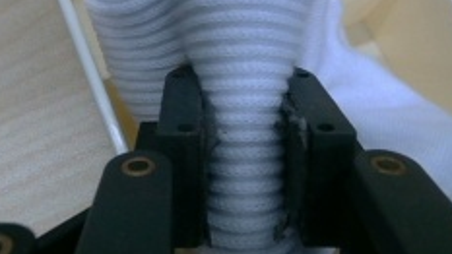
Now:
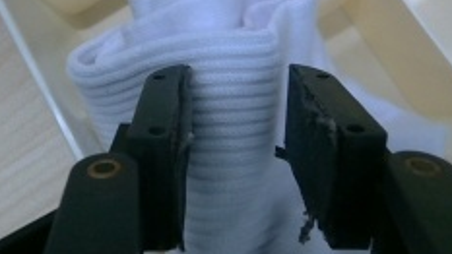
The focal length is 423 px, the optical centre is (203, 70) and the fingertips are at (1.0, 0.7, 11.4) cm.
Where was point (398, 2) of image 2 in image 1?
[447, 4]
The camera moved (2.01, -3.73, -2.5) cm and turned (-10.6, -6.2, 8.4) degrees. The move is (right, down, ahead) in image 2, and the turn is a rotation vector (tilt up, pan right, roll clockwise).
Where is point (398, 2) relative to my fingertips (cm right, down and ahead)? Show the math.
Same point in image 1: (447, 4)
Lens distortion: small
Without the rotation = (447, 4) rotated by (10.6, 6.2, -8.4) degrees = (509, -132)
Disparity in y = -132 − 2 = -134 px
Pixels from centre = -132 − 70 = -202 px
Depth = (focal length × move down − pixels from centre × move ahead) / disparity = (423 × (-3.73) − (-202) × (-2.5)) / (-134) = (-1577.79 − 505) / (-134) = -2082.79 / (-134) = 15.5 cm
Right of the camera = (x − centre x) × depth / focal length = (398 − 203) × 15.5 / 423 = 7.1 cm
Down from the camera = (y − centre y) × depth / focal length = (2 − 70) × 15.5 / 423 = -2.5 cm
From the fingertips = (right, down, depth) − fingertips = (7.1, -2.5, 15.5) − (1.0, 0.7, 11.4) = (6.1, -3.2, 4.1) cm
Between the fingers? no
